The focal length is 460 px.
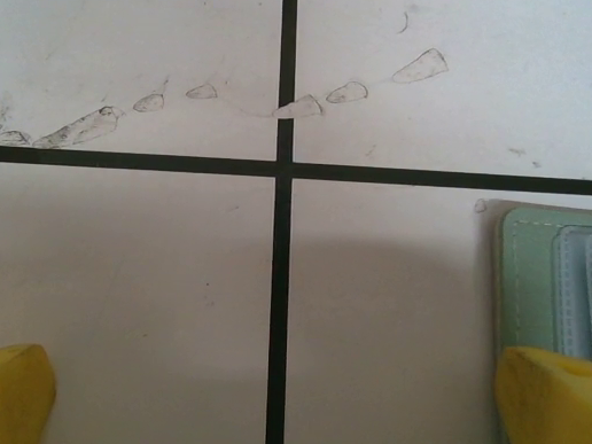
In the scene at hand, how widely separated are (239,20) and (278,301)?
71mm

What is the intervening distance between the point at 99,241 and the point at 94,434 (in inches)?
1.59

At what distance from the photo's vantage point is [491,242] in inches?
4.38

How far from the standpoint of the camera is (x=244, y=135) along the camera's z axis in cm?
10.8

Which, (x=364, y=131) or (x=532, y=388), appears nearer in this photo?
(x=532, y=388)

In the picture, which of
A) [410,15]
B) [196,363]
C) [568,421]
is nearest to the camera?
[568,421]

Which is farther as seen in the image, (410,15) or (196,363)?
(410,15)

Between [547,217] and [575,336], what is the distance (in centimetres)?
2.8

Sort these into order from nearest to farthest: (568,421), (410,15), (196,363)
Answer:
(568,421)
(196,363)
(410,15)

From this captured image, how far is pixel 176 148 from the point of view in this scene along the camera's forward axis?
10.6 centimetres

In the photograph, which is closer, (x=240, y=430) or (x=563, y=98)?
(x=240, y=430)

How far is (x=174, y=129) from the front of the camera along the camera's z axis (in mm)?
106

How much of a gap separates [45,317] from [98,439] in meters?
0.028

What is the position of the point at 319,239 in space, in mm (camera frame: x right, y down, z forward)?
(5, 4, 106)

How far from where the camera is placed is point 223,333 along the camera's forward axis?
10.0 cm

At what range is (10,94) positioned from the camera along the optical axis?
103mm

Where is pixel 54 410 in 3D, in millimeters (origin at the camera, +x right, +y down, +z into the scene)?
(-51, 39, 93)

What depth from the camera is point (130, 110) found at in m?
0.106

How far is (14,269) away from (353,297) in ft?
0.249

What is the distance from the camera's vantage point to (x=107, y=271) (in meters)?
0.099

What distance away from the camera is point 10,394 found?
0.078 metres

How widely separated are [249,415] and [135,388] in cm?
2.5

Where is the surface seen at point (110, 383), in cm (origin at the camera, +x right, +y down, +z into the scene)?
(-3.9, 3.4, 9.5)
